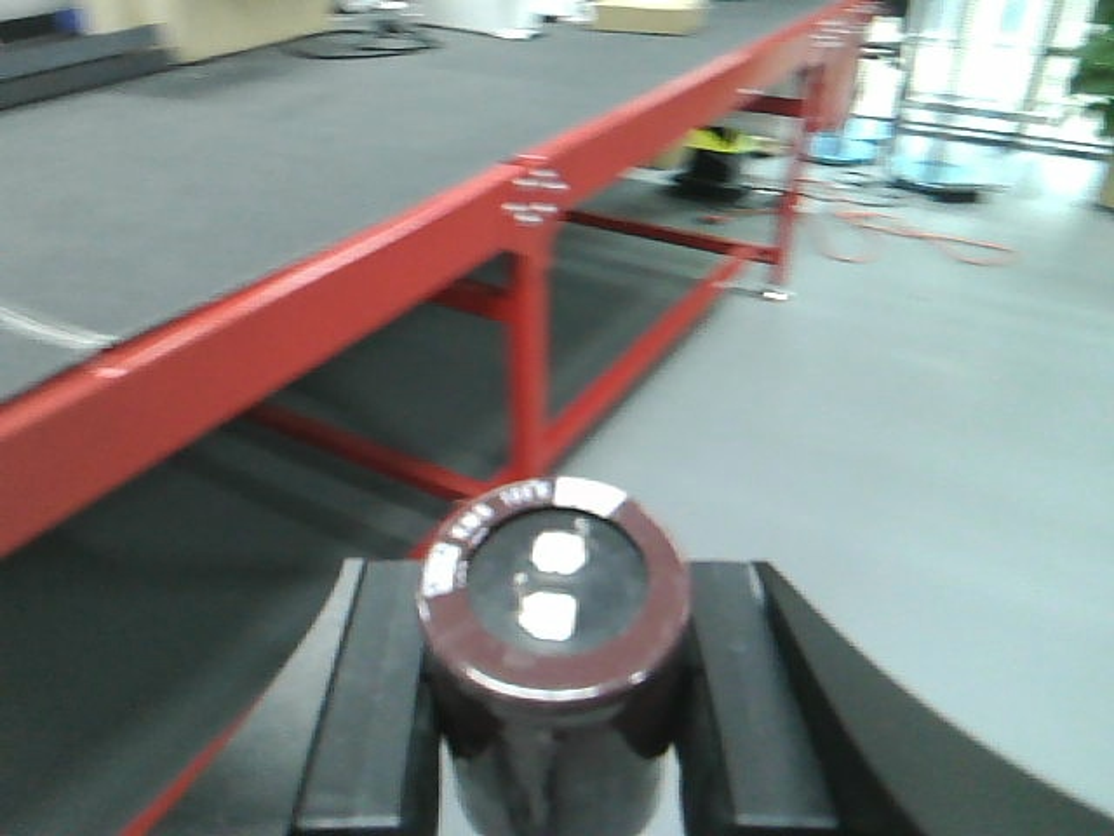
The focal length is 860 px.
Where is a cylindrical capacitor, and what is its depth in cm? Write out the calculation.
Location: (554, 587)
Edge pixels: (430, 656), (677, 656)
Apparent size = 677 - 430 = 247 px
Actual size ≈ 2.8 cm
Depth = focal length × actual size / apparent size = 860 × 2.8 / 247 = 9.7 cm
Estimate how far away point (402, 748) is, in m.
0.088
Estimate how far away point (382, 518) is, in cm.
168.7
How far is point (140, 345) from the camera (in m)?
0.691
